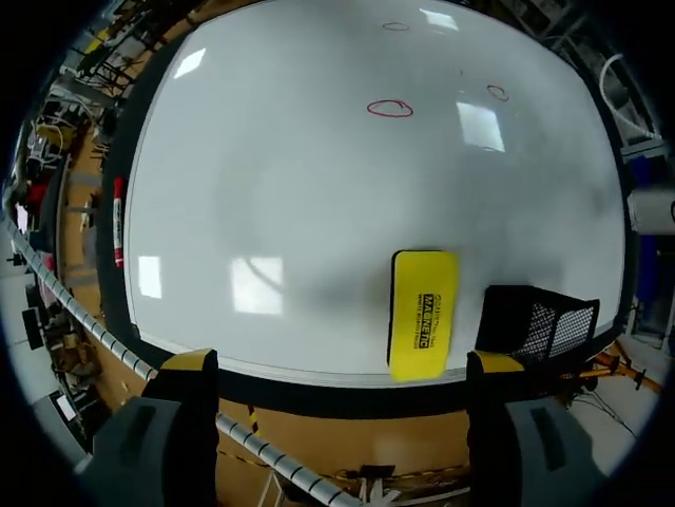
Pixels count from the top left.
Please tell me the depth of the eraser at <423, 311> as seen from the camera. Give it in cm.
Roughly 16.1 cm

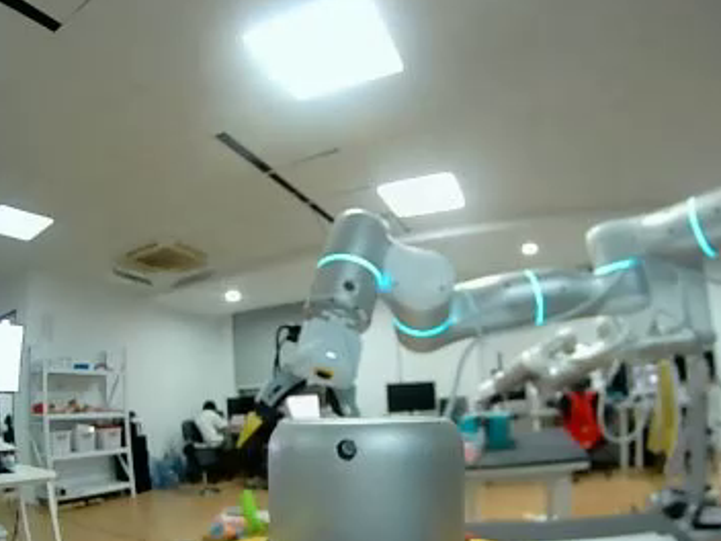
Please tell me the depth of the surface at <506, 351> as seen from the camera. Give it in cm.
Roughly 476.6 cm

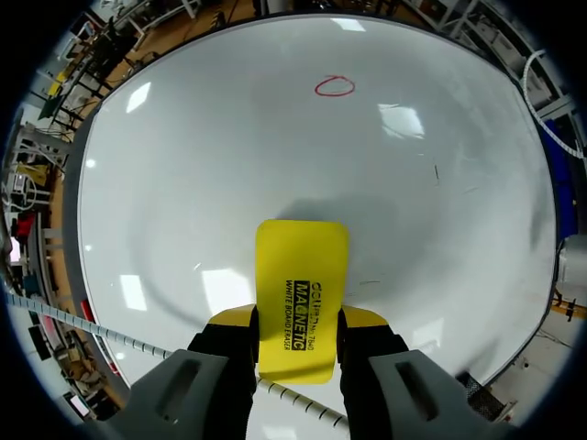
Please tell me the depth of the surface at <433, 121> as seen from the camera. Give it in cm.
Roughly 12.8 cm

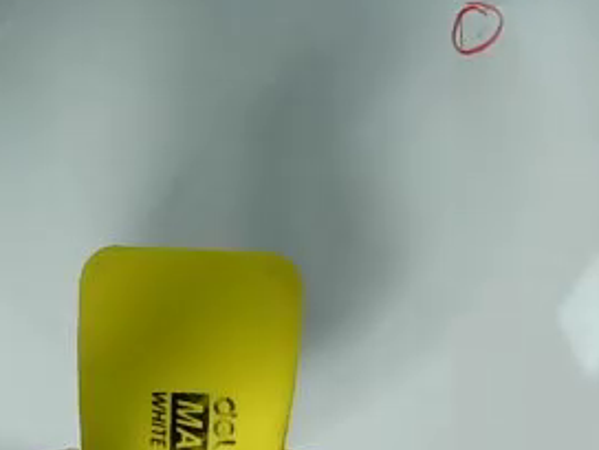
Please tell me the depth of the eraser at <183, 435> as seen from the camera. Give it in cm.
Roughly 9.1 cm

